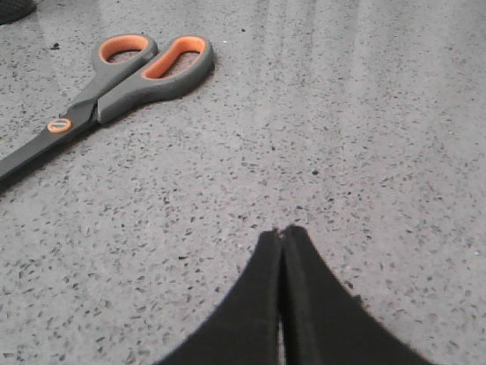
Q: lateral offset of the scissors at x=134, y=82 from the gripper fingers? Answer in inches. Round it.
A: 3 inches to the left
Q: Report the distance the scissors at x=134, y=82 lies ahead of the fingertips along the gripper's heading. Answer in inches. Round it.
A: 6 inches
